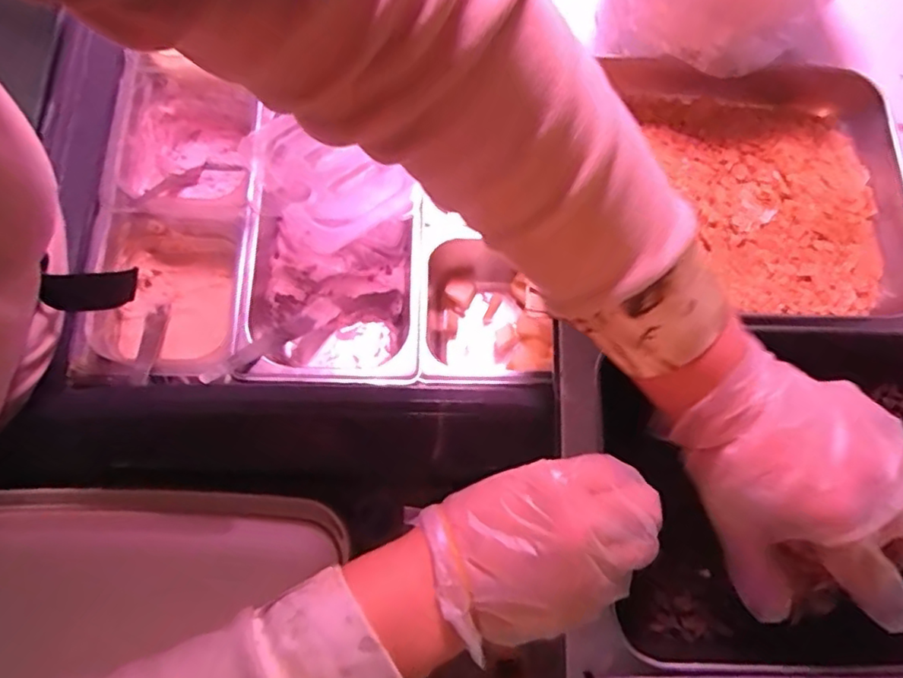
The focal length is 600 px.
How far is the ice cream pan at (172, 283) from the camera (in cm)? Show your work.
Endpoints: (75, 326), (233, 326)
Physical span ≈ 17.0 cm
Span in the image = 233 - 75 = 158 px
Distance = focal length * physical span / span in the image = 600 * 17.0 / 158 = 64.6 cm
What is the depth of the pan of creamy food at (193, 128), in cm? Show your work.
Endpoints: (176, 53), (176, 197)
Physical span ≈ 16.8 cm
Span in the image = 197 - 53 = 144 px
Distance = focal length * physical span / span in the image = 600 * 16.8 / 144 = 70.0 cm
